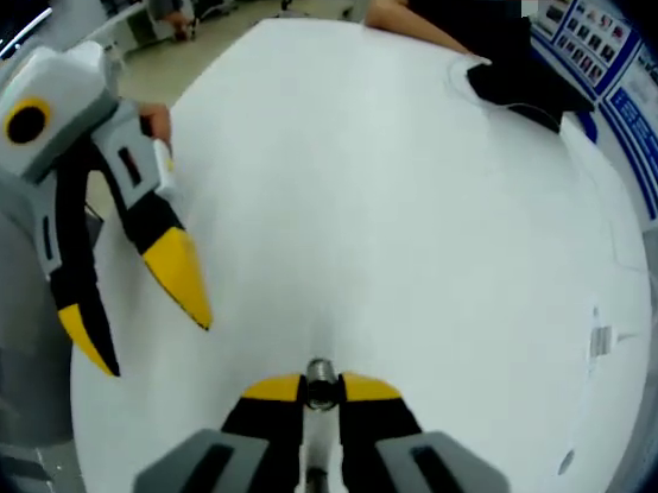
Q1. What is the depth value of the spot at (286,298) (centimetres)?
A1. It's about 16.4 centimetres away.

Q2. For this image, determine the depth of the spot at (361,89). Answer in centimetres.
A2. Close to 24.9 centimetres.

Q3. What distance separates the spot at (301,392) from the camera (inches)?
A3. Maybe 3.4 inches.

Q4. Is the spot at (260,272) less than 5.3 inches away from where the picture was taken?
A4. no

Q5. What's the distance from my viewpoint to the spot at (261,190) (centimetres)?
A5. It's about 19.1 centimetres away.

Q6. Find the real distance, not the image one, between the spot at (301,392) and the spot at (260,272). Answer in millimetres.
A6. About 99 millimetres apart.

